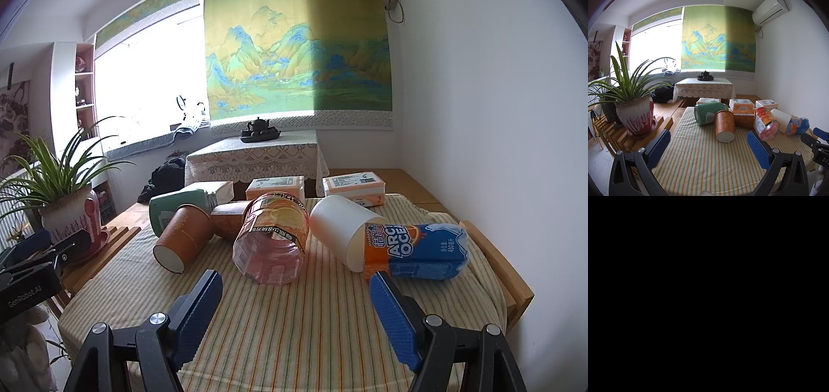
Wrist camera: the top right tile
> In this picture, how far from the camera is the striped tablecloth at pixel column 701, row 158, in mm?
Estimated at 206 mm.
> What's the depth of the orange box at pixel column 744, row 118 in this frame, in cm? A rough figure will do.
The depth is 30 cm.
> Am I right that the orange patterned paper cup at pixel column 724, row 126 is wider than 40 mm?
Yes.
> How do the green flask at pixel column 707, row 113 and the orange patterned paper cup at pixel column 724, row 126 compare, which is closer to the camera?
Closer: the orange patterned paper cup
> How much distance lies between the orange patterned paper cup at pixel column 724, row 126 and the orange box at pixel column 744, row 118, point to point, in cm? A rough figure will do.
10 cm
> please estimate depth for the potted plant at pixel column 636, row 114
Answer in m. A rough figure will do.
It's about 0.22 m away.
